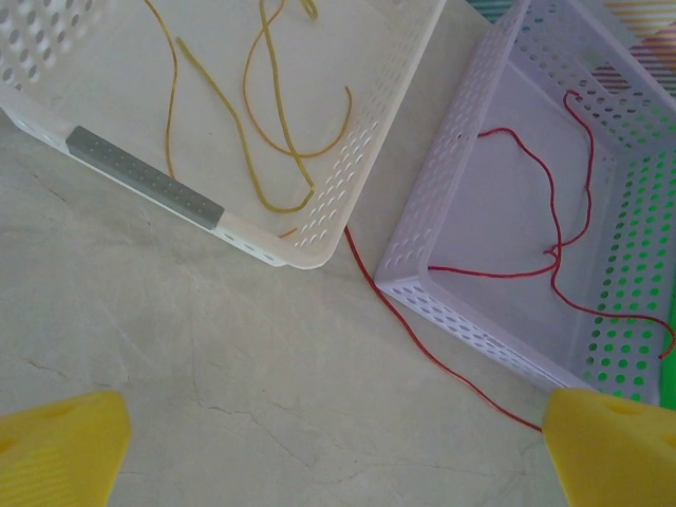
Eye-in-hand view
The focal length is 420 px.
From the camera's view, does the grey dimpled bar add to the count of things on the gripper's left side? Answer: yes
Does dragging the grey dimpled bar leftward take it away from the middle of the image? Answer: yes
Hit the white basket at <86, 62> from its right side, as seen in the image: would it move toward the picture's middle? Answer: no
